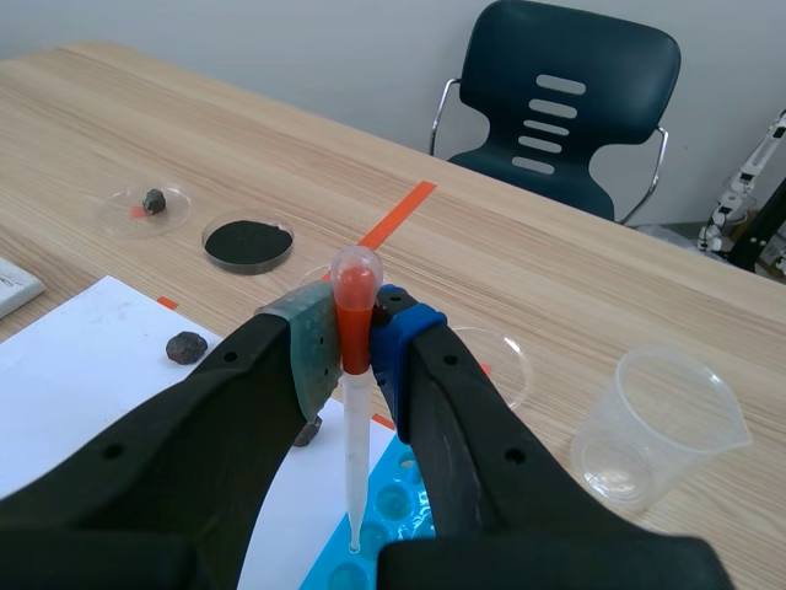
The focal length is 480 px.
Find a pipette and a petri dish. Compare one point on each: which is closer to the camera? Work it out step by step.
Pipette: at (356, 269), depth ~ 9.9 cm
Petri dish: at (247, 242), depth ~ 48.1 cm
Depths: 9.9 < 48.1
Answer: pipette
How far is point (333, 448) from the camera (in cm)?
34.2
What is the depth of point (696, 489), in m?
0.351
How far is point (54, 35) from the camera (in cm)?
103.2
